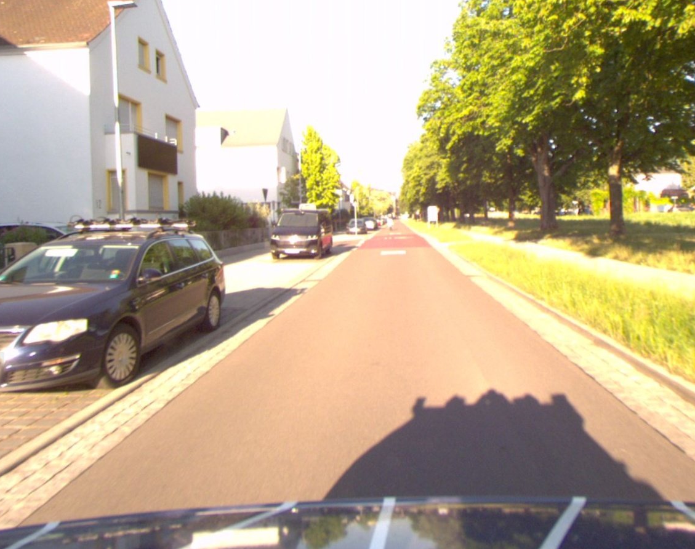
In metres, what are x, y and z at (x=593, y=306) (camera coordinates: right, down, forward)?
(3.28, 0.41, 7.30)

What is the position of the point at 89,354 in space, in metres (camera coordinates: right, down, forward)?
(-2.23, 0.67, 5.18)

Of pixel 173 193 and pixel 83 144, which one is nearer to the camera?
pixel 83 144

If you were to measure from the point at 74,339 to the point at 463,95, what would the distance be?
26.7m

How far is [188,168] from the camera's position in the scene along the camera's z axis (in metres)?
27.4

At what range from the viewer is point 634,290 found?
709 centimetres

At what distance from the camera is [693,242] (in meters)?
13.3

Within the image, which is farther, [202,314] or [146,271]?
[202,314]

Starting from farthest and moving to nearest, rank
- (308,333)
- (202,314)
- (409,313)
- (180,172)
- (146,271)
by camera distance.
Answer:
(180,172)
(409,313)
(308,333)
(202,314)
(146,271)

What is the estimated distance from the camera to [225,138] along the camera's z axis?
4802 centimetres

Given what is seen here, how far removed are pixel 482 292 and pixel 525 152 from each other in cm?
2939

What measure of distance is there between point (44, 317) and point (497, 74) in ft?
60.8

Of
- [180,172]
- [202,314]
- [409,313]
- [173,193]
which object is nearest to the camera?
[202,314]

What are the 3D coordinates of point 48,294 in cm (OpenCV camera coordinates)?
(-300, 18, 598)

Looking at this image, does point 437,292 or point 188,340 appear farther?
point 437,292

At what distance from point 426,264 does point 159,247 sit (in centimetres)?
920

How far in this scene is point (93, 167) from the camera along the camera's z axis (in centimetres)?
1911

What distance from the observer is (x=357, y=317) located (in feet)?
31.1

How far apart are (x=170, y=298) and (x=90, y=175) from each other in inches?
562

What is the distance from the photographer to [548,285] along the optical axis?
940 cm

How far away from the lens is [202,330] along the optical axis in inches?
317

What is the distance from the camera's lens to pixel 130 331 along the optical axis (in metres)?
5.86

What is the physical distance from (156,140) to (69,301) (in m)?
19.9
